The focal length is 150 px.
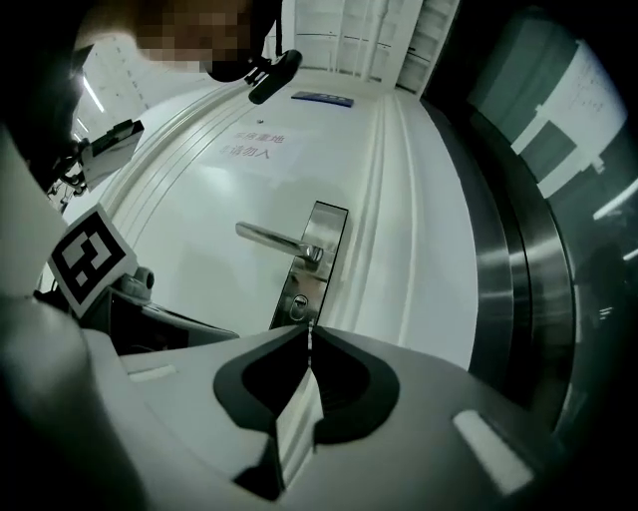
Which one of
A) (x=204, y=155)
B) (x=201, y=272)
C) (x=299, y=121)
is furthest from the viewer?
(x=299, y=121)

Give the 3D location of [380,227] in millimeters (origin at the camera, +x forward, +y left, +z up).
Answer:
(252, -111, 44)

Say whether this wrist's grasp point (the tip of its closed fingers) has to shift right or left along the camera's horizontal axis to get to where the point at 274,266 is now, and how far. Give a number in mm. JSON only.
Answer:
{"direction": "left", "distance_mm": 69}

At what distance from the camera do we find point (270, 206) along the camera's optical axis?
30.1cm

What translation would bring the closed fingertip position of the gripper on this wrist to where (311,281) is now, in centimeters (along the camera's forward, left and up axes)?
(13.3, 0.3, 0.4)

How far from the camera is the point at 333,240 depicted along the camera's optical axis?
272 mm

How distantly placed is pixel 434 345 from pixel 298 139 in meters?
0.590

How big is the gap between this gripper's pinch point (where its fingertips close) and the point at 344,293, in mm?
127

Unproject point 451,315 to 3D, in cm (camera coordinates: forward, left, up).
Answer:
(20.3, -23.8, -11.4)

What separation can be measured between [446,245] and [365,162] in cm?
28.9

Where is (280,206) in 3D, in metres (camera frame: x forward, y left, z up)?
(0.302, 0.077, 0.096)

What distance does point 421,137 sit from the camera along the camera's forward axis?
42.0cm

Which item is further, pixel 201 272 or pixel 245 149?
pixel 245 149

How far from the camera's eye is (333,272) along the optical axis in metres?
0.246

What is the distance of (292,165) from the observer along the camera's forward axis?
0.346 meters

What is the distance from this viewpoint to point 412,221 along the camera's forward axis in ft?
0.804

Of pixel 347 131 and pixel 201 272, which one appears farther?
pixel 347 131

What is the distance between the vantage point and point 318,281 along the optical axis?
0.785 ft

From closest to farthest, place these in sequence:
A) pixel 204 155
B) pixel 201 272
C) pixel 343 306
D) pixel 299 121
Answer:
pixel 343 306
pixel 201 272
pixel 204 155
pixel 299 121

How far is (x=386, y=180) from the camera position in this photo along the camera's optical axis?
0.967 ft

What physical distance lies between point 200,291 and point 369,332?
294 millimetres

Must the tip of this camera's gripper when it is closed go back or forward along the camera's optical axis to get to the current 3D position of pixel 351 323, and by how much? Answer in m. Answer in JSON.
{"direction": "forward", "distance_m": 0.093}

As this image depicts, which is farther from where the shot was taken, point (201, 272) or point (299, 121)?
point (299, 121)

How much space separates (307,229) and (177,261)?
283mm

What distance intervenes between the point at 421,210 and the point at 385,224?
92 millimetres

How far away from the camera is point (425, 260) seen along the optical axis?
0.730ft

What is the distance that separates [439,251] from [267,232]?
0.994ft
